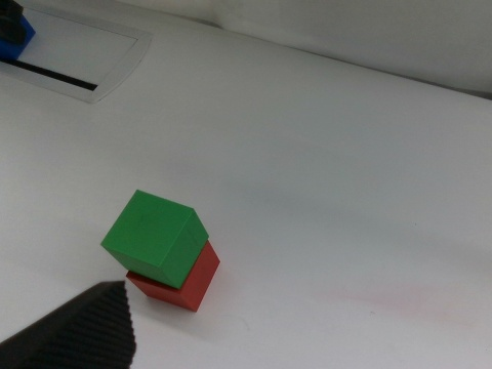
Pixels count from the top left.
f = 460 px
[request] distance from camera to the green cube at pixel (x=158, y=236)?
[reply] 0.334 meters
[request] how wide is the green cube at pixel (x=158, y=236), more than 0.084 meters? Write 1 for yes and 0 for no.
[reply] 0
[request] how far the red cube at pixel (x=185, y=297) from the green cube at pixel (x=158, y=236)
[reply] 0.073 meters
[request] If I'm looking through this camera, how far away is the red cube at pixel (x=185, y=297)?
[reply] 0.382 meters
